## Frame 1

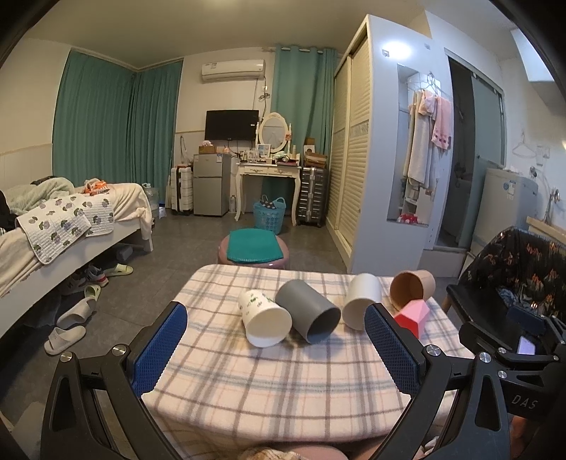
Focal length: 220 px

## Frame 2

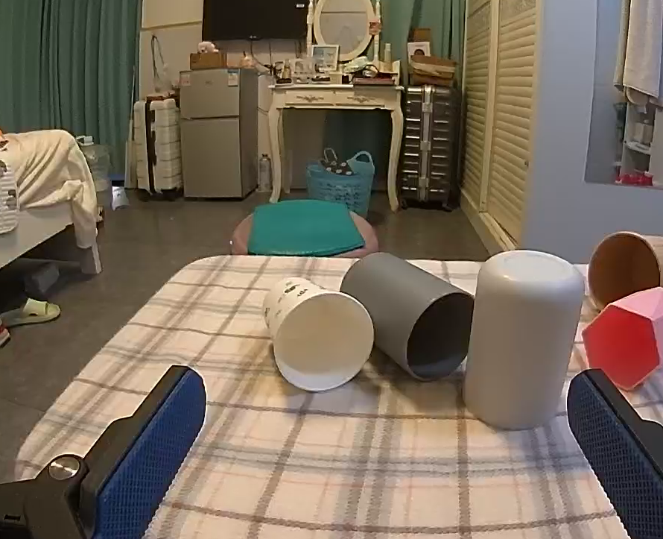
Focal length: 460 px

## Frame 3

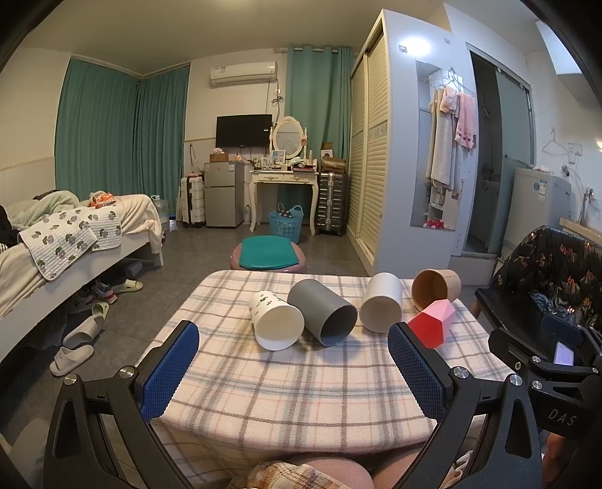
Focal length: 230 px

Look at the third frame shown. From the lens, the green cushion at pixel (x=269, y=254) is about 76 centimetres away.
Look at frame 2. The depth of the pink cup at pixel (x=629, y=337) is 28 centimetres.
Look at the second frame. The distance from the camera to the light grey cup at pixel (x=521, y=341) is 25 centimetres.
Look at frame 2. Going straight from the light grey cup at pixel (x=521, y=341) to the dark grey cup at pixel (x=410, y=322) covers 8 centimetres.
